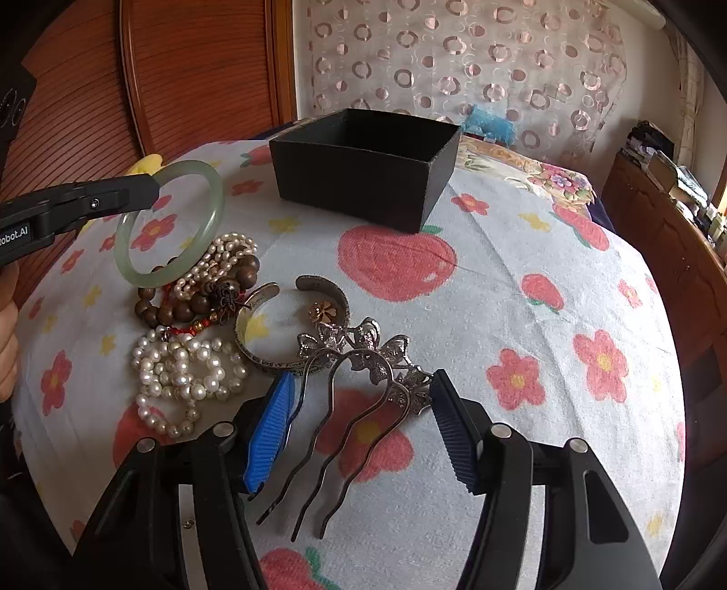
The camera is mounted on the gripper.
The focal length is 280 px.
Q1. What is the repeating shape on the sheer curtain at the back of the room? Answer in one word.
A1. Circles

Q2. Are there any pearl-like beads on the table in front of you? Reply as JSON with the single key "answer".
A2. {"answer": "yes"}

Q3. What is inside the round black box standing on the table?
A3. The box is rectangular, not round; its contents aren't visible.

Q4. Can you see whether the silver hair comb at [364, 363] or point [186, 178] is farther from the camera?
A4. Point [186, 178] is farther.

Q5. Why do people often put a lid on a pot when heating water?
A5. A lid traps heat and steam, so the water boils sooner.

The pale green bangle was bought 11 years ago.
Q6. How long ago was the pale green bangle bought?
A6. 11 years ago

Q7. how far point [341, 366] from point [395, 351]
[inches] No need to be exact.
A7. Around 1 inch, point to point.

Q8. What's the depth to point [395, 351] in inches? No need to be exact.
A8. Approximately 5 inches.

